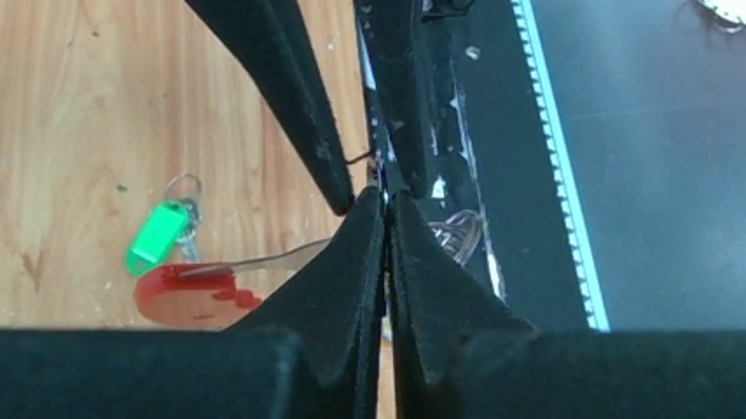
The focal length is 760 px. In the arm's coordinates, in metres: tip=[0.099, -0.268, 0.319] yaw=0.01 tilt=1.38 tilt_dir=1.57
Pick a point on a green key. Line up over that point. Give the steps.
Green key: pixel (172, 219)
Where the gripper would land: (385, 197)
Offset right in the image ≈ -0.103 m
Offset up in the image ≈ 0.098 m (measured in the arm's xy plane; from this camera angle, the point appears below the landing spot)
Image right, in the arm's axes = (cos(yaw), sin(yaw)) = (cos(0.01), sin(0.01)) = (1.000, 0.010)
Image up, in the arm's axes = (-sin(yaw), cos(yaw)) = (-0.010, 1.000)
Move = offset right × image right + offset up × image up = -0.103 × (1.000, 0.010) + 0.098 × (-0.010, 1.000) = (-0.104, 0.097) m
Goal = tip + move = (0.099, -0.268) + (-0.104, 0.097) = (-0.005, -0.171) m
Distance to move = √((-0.104)² + 0.097²) = 0.142 m
Already lined up (within 0.02 m)? 0.142 ≥ 0.02, so no
